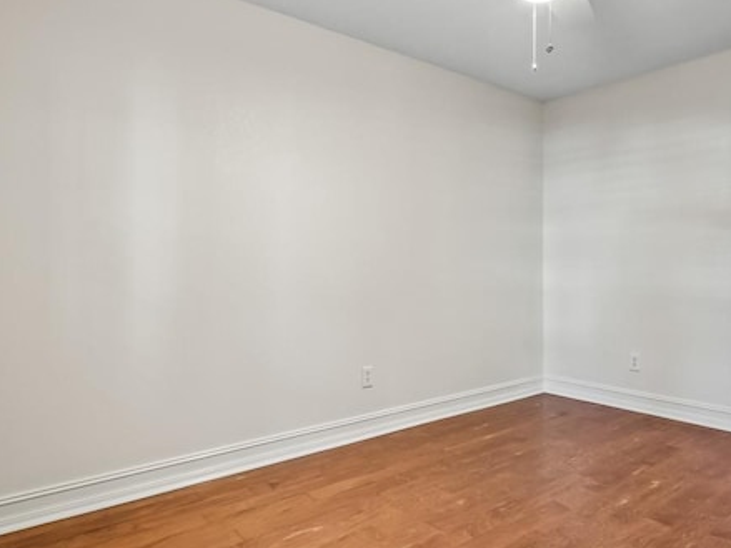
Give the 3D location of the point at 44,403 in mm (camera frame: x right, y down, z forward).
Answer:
(-1326, 531, 2096)

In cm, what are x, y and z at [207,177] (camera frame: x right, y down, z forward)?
(-79, -49, 250)

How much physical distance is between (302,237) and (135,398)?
116 cm

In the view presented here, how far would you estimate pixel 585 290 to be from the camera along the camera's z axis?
13.2 feet

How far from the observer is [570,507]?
7.41 feet

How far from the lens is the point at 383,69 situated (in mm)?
3206

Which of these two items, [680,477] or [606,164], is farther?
[606,164]

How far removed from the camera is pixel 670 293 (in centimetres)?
354

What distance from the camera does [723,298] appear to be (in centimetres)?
330

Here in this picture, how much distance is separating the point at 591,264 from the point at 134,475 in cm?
342

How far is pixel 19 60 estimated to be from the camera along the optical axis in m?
2.01

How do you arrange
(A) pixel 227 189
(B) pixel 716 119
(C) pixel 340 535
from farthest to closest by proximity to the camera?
(B) pixel 716 119
(A) pixel 227 189
(C) pixel 340 535

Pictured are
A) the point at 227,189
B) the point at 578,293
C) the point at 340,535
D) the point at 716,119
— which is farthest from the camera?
the point at 578,293

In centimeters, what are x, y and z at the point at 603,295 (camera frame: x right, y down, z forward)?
(183, 16, 390)

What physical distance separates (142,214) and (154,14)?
0.95 metres

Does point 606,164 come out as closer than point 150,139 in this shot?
No

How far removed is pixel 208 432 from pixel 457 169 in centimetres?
240

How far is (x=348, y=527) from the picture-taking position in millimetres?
2081

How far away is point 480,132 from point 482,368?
1.79 m

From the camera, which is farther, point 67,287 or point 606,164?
point 606,164

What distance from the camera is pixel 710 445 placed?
3.01 meters

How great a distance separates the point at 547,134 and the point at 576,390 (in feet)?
7.00

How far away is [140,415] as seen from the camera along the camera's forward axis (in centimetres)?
234
